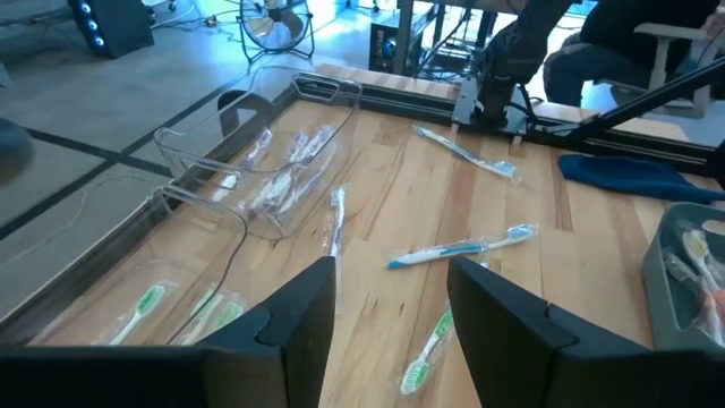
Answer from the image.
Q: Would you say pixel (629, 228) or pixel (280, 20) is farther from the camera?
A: Looks like pixel (280, 20).
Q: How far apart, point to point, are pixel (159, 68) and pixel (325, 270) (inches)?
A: Around 148.6 in, point to point.
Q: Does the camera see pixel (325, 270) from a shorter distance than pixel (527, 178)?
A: Yes.
